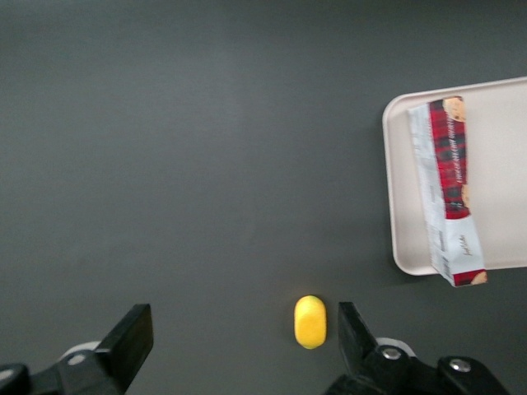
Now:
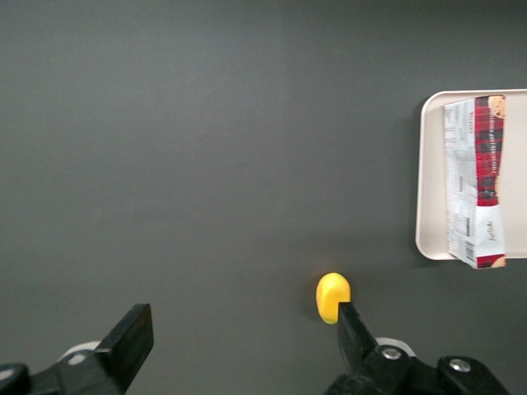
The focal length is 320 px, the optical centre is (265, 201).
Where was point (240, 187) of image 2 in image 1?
[205, 216]
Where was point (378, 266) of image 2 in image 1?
[355, 285]
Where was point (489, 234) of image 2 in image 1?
[463, 249]
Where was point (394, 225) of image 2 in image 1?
[367, 241]
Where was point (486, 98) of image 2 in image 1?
[441, 102]
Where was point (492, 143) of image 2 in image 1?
[454, 150]
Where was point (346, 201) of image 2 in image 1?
[313, 220]
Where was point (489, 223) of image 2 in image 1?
[461, 237]
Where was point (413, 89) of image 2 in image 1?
[371, 96]
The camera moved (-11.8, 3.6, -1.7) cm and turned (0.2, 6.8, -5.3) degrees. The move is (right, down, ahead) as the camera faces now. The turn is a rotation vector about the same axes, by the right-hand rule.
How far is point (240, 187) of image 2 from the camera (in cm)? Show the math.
In image 1: (205, 216)
Lens distortion: small
Without the rotation = (205, 216) rotated by (-0.2, -6.8, 5.3) degrees = (163, 210)
Disparity in x = 163 - 240 = -77 px
Pixels from centre = 163 - 265 = -102 px
Depth = (focal length * move right - pixels from centre * move ahead) / disparity = (320 * (-11.8) - (-102) * (-1.7)) / (-77) = (-3776 - 173.4) / (-77) = -3949.4 / (-77) = 51.3 cm
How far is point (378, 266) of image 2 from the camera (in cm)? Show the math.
In image 1: (355, 285)
Lens distortion: small
Without the rotation = (355, 285) rotated by (-0.2, -6.8, 5.3) degrees = (307, 290)
Disparity in x = 307 - 378 = -71 px
Pixels from centre = 307 - 265 = 42 px
Depth = (focal length * move right - pixels from centre * move ahead) / disparity = (320 * (-11.8) - 42 * (-1.7)) / (-71) = (-3776 - (-71.4)) / (-71) = -3704.6 / (-71) = 52.2 cm
